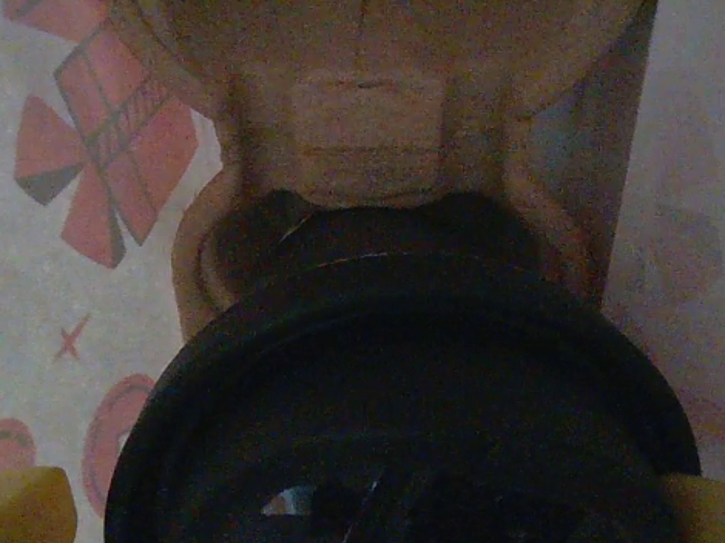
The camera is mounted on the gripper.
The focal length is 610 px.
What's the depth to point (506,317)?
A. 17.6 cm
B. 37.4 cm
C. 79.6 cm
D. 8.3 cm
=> D
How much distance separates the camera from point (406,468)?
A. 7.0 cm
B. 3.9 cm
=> A
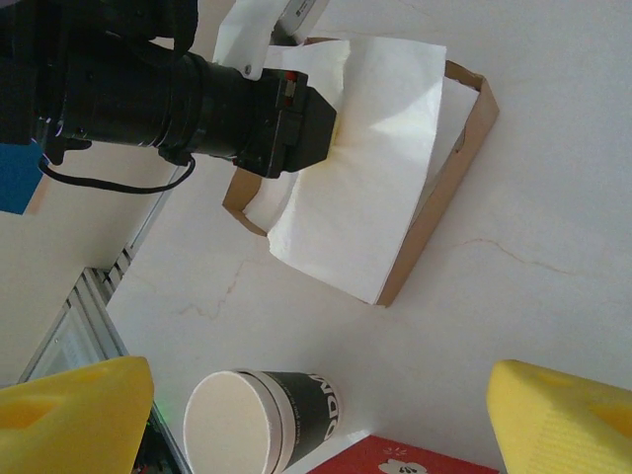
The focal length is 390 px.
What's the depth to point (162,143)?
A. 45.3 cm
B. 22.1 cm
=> B
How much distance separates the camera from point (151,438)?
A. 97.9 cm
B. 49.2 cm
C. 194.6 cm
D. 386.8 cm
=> B
